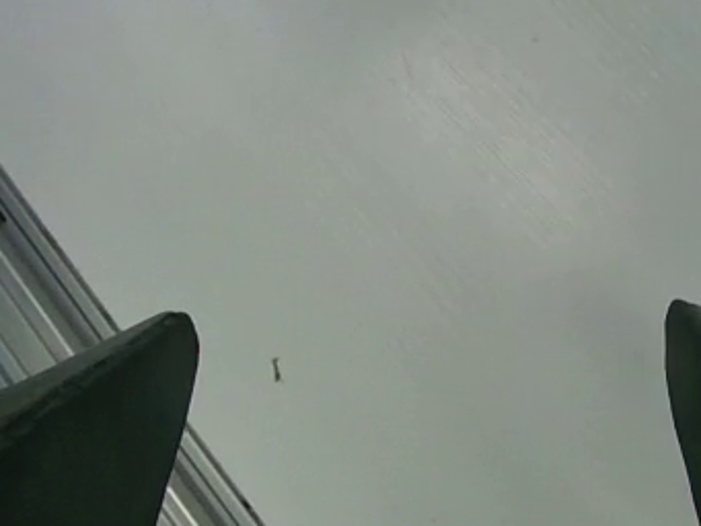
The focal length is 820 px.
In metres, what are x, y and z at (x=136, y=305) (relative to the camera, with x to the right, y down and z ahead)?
(-0.113, 0.022, 0.453)

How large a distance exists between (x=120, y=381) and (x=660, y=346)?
0.223m

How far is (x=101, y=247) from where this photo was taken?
461 millimetres

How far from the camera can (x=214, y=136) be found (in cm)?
39.8

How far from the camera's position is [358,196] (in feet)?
1.165

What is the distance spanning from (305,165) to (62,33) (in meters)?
0.171

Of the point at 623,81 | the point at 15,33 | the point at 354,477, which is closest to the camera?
the point at 623,81

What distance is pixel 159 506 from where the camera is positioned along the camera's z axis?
0.138 m

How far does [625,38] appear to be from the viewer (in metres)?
0.275

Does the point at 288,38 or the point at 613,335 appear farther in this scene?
the point at 288,38

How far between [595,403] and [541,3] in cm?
15.4

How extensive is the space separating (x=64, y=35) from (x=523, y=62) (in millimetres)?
264

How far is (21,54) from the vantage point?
0.470m

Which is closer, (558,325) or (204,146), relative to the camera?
(558,325)

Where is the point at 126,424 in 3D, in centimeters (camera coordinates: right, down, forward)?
(-3.2, 2.3, 12.4)

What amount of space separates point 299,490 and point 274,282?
0.104 meters

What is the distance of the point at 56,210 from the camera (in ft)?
1.568

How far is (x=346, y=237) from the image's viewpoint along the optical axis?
36.3 centimetres

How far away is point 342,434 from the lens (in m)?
0.387

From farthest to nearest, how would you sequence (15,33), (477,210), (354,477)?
(15,33) → (354,477) → (477,210)

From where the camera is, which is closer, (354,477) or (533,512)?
(533,512)

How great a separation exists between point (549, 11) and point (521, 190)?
0.068m

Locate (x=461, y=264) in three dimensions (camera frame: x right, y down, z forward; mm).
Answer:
(46, 0, 332)
